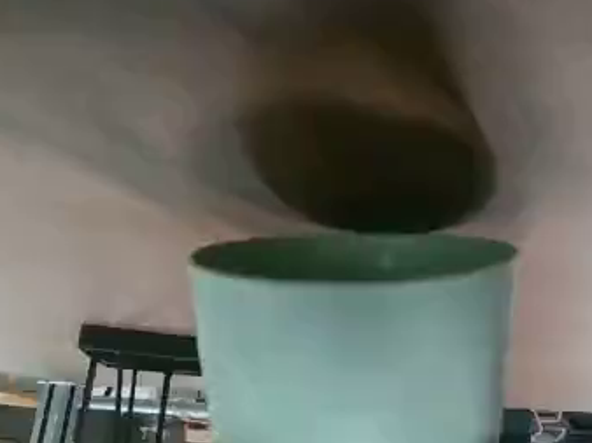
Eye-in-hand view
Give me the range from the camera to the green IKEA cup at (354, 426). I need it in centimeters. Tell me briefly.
Roughly 10.4 centimeters from the viewpoint.
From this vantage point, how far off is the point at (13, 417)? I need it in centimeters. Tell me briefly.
Roughly 310.4 centimeters from the viewpoint.
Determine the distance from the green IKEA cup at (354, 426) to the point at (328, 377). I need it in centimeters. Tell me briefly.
Around 0.9 centimeters.
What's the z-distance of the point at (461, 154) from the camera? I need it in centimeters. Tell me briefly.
13.2 centimeters, roughly.
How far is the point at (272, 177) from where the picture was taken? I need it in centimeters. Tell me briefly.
Depth: 15.7 centimeters.
